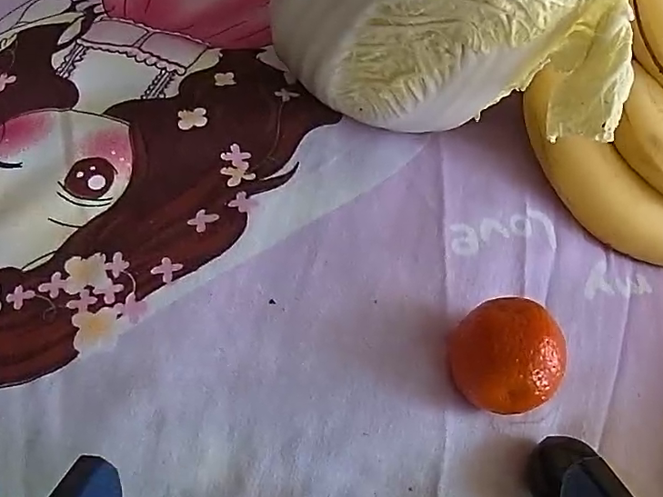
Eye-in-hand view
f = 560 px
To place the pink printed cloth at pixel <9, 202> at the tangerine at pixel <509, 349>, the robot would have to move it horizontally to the right in the image.
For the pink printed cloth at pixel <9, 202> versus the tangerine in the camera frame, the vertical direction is up.
